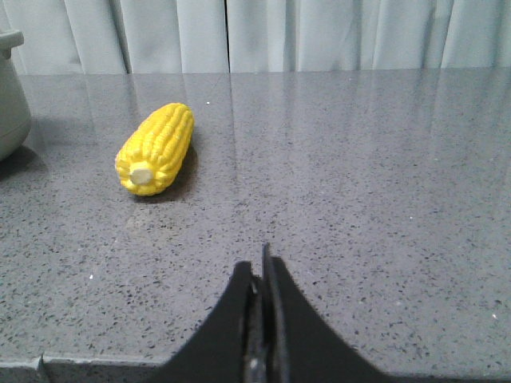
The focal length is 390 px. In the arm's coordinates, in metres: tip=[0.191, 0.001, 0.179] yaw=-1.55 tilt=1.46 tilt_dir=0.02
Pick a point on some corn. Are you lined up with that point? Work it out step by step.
Corn: pixel (156, 147)
Going straight down, the gripper lands: below the image
Error right in the image ≈ -0.081 m
Error up in the image ≈ 0.196 m
Image right, in the arm's axes = (cos(yaw), sin(yaw)) = (cos(-1.55), sin(-1.55)) = (0.021, -1.000)
Image up, in the arm's axes = (-sin(yaw), cos(yaw)) = (1.000, 0.021)
Move = error right × image right + error up × image up = -0.081 × (0.021, -1.000) + 0.196 × (1.000, 0.021) = (0.194, 0.085) m
Goal = tip + move = (0.191, 0.001) + (0.194, 0.085) = (0.385, 0.086) m
Distance to move = √(0.194² + 0.085²) = 0.212 m
Lined up (within 0.02 m)? 0.212 ≥ 0.02, so no
